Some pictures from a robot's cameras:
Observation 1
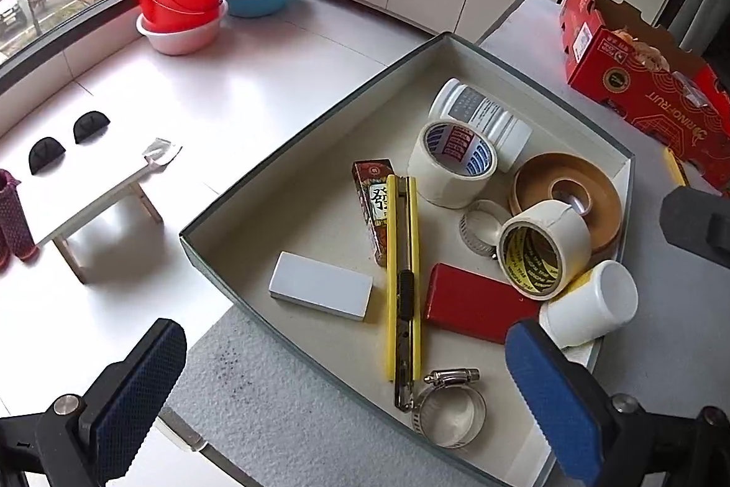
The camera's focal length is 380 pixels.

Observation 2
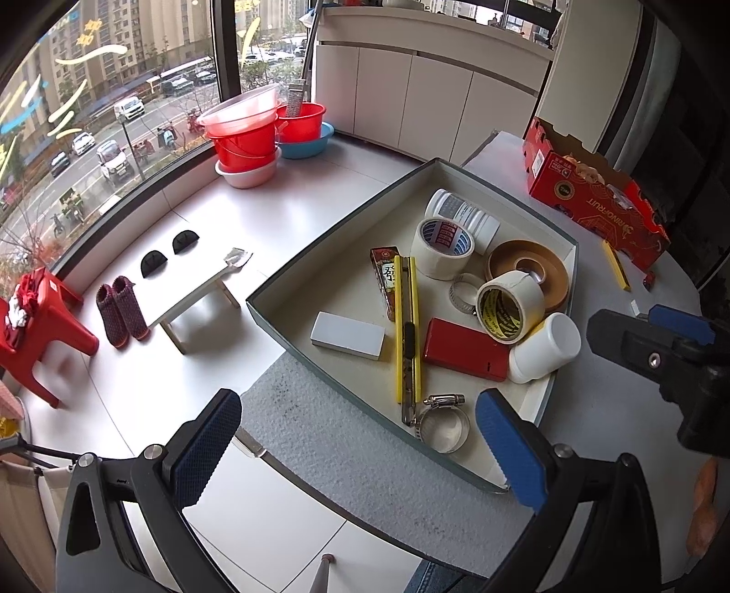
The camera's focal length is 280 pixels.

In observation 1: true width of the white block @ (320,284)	2.4 cm
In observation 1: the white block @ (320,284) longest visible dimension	5.0 cm
